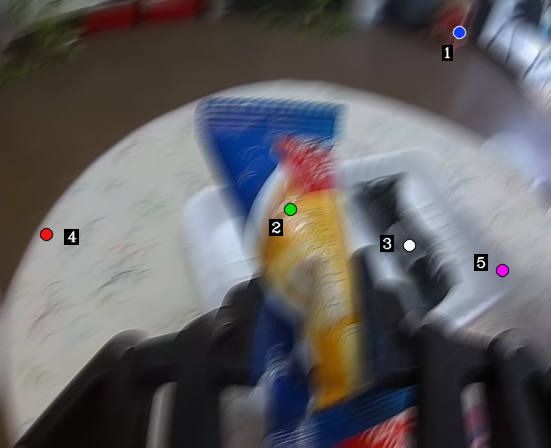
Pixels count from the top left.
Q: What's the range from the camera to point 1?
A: Maybe 1.705 m.
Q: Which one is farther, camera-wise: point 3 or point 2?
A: Point 3 is further away.
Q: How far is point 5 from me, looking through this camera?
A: It's 0.296 m away.
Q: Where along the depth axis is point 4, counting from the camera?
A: Roughly 0.301 m from the viewpoint.
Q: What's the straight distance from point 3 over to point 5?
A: About 0.126 m, straight-line.
